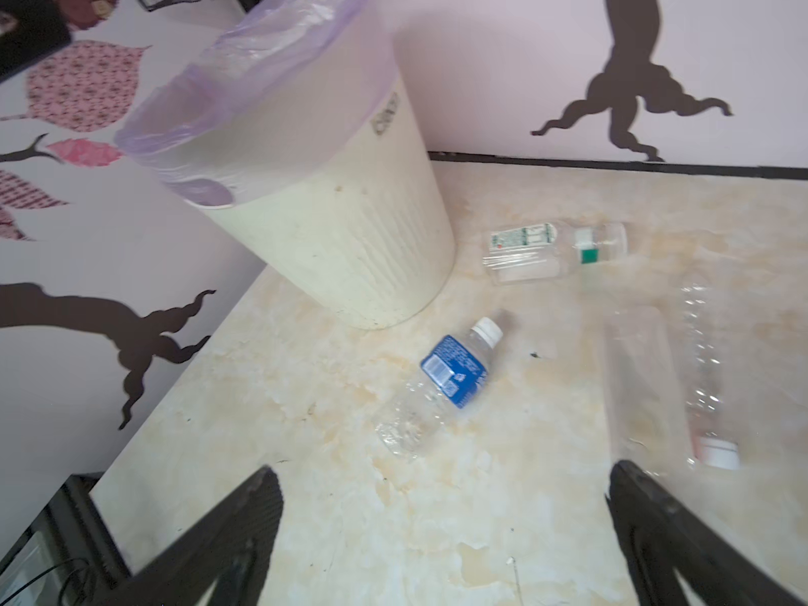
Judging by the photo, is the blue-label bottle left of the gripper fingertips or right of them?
right
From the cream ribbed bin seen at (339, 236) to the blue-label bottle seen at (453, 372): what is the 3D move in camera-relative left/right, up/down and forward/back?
right 4.4 inches / down 5.0 inches / forward 0.4 inches
